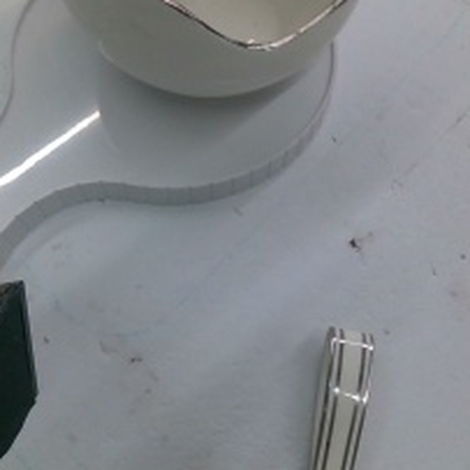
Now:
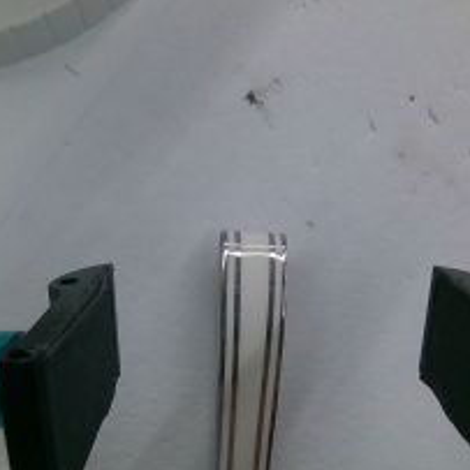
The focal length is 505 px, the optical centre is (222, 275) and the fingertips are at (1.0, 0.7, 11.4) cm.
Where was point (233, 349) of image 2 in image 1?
[333, 405]
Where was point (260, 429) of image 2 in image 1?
[343, 468]
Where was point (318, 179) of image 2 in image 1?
[394, 302]
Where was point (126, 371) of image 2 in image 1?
[251, 413]
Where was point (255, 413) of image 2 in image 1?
[341, 455]
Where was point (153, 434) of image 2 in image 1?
[265, 461]
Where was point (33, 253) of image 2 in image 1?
[199, 325]
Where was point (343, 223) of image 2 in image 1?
[409, 335]
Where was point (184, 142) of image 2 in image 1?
[305, 266]
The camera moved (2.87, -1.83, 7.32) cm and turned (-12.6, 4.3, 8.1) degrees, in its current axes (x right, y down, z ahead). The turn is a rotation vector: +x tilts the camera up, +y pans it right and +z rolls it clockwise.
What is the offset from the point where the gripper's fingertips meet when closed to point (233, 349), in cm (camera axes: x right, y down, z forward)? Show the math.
Same point in image 1: (333, 405)
Lens distortion: small
Without the rotation = (333, 405) rotated by (12.6, -4.3, -8.1) degrees = (300, 277)
Parallax in y = 277 - 349 = -72 px
Pixels from centre = 277 - 275 = 2 px
Depth = (focal length * move down - pixels from centre * move ahead) / parallax = (505 * (-1.83) - 2 * 7.32) / (-72) = (-924.15 - 14.64) / (-72) = -938.79 / (-72) = 13.0 cm
Right of the camera = (x - centre x) * depth / focal length = (233 - 222) * 13.0 / 505 = 0.3 cm
Down from the camera = (y - centre y) * depth / focal length = (349 - 275) * 13.0 / 505 = 1.9 cm
Offset = (right, down, depth) - fingertips = (0.3, 1.9, 13.0) - (1.0, 0.7, 11.4) = (-0.7, 1.2, 1.6) cm
If I closed now, would that point be between the fingertips? maybe
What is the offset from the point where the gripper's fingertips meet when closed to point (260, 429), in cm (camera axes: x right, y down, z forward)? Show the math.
Same point in image 1: (343, 468)
Lens distortion: small
Without the rotation = (343, 468) rotated by (12.6, -4.3, -8.1) degrees = (315, 332)
Parallax in y = 332 - 429 = -97 px
Pixels from centre = 332 - 275 = 57 px
Depth = (focal length * move down - pixels from centre * move ahead) / parallax = (505 * (-1.83) - 57 * 7.32) / (-97) = (-924.15 - 417.24) / (-97) = -1341.39 / (-97) = 13.8 cm
Right of the camera = (x - centre x) * depth / focal length = (260 - 222) * 13.8 / 505 = 1.0 cm
Down from the camera = (y - centre y) * depth / focal length = (429 - 275) * 13.8 / 505 = 4.2 cm
Offset = (right, down, depth) - fingertips = (1.0, 4.2, 13.8) - (1.0, 0.7, 11.4) = (0.0, 3.5, 2.4) cm
If I closed now, would that point be between the fingertips? no
